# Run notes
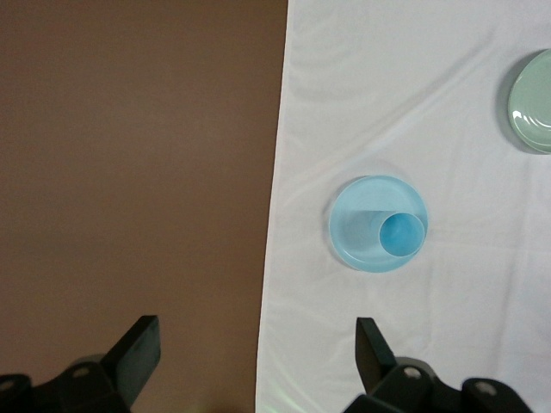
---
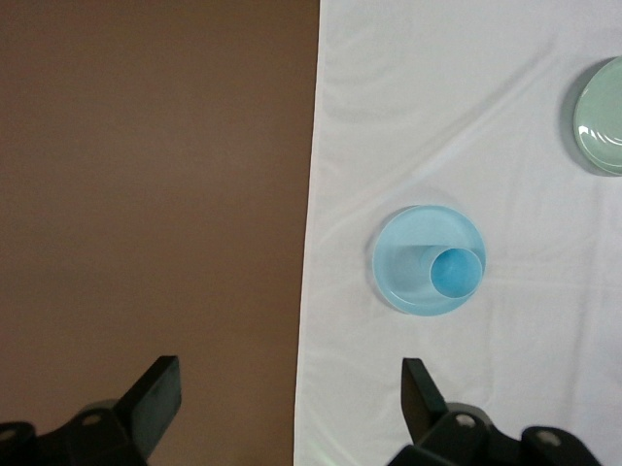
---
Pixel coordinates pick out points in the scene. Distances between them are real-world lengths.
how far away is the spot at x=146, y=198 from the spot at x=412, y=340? 51.1 cm
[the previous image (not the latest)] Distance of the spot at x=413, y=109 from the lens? 61.0 cm
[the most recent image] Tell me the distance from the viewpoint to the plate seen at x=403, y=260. 62.7 cm
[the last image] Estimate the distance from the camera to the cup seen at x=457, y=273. 57.6 cm
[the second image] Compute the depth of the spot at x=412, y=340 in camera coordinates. 64.8 cm
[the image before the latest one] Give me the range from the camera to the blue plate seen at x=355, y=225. 63.4 cm
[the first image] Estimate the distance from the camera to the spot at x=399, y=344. 67.0 cm
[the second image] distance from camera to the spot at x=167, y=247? 63.1 cm
